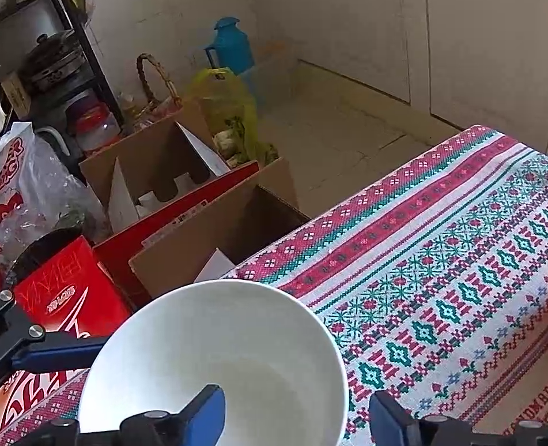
further back: the surface at [435, 141] or the surface at [50, 288] - the surface at [435, 141]
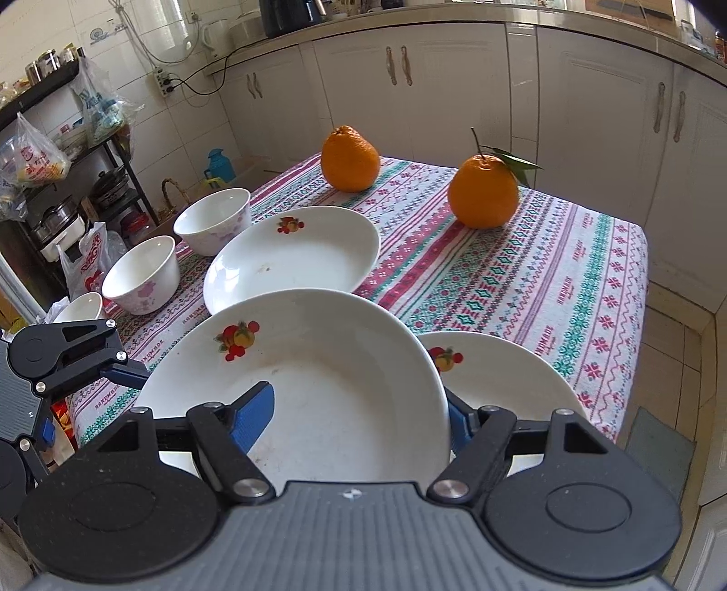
further back: the surface at [496, 251] or the surface at [595, 401] - the surface at [496, 251]
